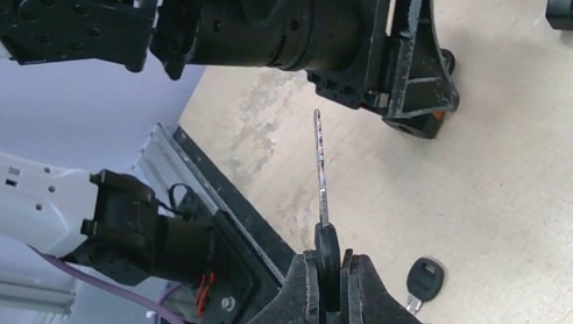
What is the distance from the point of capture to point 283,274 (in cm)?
46.6

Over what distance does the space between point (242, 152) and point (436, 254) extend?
29.8cm

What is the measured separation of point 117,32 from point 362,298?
193 millimetres

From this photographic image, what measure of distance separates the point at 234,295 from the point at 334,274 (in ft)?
1.29

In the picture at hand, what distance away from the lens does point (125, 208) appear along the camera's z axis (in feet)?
1.53

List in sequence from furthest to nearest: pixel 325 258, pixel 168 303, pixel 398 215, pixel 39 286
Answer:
pixel 39 286, pixel 168 303, pixel 398 215, pixel 325 258

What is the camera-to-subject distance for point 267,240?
0.50m

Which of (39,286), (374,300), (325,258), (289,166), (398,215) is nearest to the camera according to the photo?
(374,300)

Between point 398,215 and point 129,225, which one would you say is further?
point 129,225

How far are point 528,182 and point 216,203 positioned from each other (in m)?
0.37

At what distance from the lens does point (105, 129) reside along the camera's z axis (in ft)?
2.49

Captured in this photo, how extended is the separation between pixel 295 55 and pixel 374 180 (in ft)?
0.53

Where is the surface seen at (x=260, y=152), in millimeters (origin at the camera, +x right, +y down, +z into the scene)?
(-27, -11, 562)

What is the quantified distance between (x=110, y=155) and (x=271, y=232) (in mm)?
382

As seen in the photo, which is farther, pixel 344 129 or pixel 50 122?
pixel 50 122

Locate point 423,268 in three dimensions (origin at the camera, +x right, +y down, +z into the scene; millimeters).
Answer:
(96, 75, 346)

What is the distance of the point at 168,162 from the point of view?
28.37 inches

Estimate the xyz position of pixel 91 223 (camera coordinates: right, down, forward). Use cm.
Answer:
(-16.1, 5.1, 44.2)

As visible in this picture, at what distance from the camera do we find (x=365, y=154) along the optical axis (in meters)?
0.43

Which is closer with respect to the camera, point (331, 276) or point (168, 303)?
point (331, 276)

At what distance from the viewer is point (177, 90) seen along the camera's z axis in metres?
0.78

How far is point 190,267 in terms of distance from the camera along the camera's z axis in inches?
20.57

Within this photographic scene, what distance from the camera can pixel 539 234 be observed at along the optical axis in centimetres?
29.4
